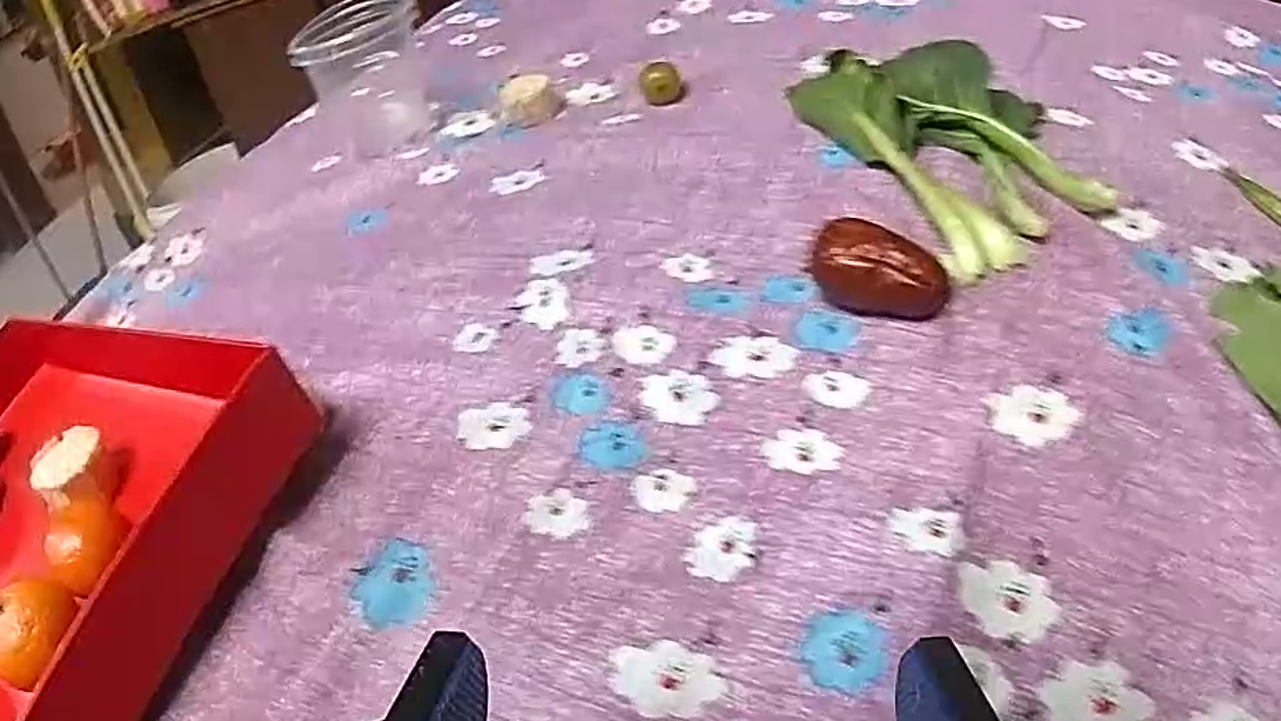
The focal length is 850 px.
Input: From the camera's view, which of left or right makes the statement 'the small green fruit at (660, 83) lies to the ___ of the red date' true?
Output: left
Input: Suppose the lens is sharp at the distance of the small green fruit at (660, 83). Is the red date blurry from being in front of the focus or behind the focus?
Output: in front of the focus
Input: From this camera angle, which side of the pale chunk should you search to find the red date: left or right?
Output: right
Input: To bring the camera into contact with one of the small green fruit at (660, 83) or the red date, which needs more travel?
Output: the small green fruit
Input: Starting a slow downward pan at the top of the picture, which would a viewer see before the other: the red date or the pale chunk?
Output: the pale chunk
